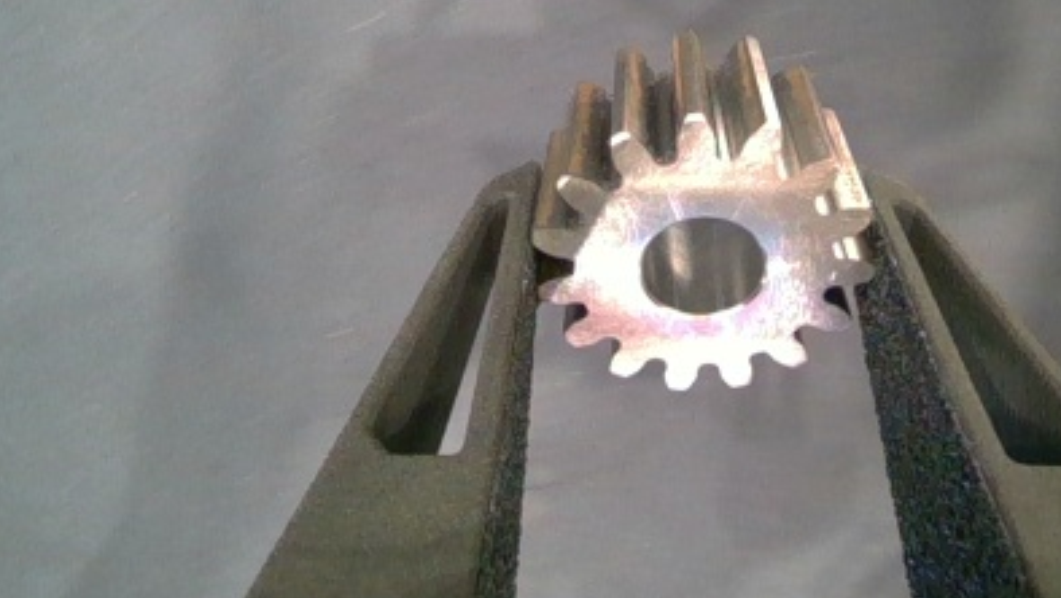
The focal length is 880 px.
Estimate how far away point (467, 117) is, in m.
0.185
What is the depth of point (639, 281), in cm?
10.5
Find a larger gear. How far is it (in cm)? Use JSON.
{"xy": [701, 206], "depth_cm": 9.9}
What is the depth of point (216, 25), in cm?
17.3
